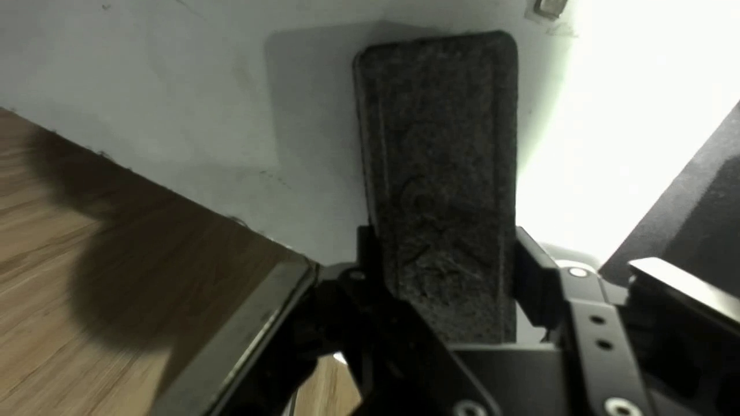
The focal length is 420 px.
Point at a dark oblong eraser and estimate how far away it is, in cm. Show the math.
Pixel: (435, 84)
Endpoints: (366, 187), (514, 187)
Apparent size = 514 - 366 = 148 px
True size ~ 5.2 cm
Depth = focal length * true size / apparent size = 420 * 5.2 / 148 = 14.8 cm
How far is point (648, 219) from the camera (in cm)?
24.5
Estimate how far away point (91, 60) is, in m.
0.17
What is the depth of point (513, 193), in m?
0.15
